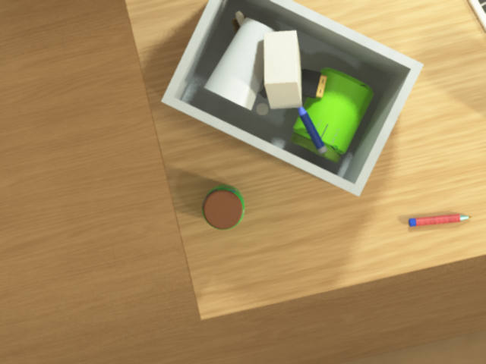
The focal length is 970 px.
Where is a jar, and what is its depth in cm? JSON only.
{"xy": [223, 207], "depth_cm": 138.3}
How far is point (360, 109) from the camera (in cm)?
141.2
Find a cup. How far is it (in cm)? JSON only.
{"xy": [241, 65], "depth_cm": 134.0}
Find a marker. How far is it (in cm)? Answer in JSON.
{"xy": [312, 130], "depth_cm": 138.6}
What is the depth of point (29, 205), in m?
2.429
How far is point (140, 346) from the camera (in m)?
2.448
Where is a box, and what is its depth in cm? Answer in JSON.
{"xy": [282, 70], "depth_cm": 130.4}
